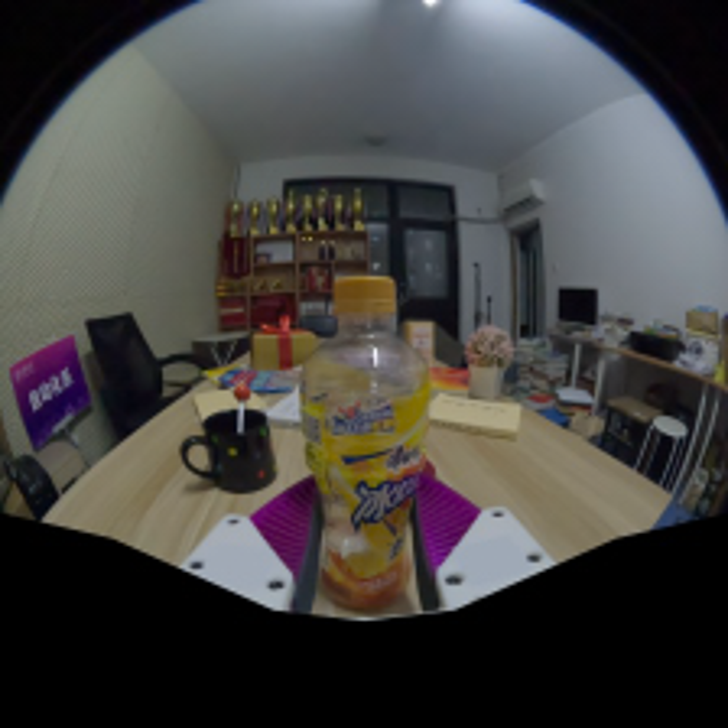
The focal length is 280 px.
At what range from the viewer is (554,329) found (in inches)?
98.15

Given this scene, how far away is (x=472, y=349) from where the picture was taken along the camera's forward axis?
0.631 meters

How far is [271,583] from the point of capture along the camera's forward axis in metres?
0.063

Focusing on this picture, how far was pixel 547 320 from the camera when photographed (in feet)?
9.195

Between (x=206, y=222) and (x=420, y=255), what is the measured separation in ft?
8.882

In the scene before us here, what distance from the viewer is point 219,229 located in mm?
2821

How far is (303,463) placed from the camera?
0.373 m

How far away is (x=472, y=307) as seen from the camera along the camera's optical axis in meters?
3.731

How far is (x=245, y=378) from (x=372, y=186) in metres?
3.534

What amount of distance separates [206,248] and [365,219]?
79.28 inches

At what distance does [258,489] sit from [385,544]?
235mm

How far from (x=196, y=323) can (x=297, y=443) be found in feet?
8.876

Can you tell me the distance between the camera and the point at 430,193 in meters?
3.387

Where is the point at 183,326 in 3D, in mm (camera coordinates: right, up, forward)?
(-1707, 341, 2282)

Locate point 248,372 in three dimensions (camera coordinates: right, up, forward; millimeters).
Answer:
(-335, -27, 778)

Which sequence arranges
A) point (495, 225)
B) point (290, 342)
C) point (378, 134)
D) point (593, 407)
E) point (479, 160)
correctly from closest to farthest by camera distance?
1. point (290, 342)
2. point (593, 407)
3. point (378, 134)
4. point (479, 160)
5. point (495, 225)

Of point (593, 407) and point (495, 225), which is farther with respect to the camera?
point (495, 225)

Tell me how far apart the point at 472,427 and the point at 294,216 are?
3385 mm

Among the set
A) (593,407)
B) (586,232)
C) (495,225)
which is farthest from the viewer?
(495,225)

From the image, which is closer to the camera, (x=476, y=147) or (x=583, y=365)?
(x=583, y=365)

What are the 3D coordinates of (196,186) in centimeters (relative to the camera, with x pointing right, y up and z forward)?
(-168.7, 177.0, 205.2)

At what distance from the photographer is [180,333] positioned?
7.302 feet

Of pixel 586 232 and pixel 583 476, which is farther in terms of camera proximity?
pixel 586 232
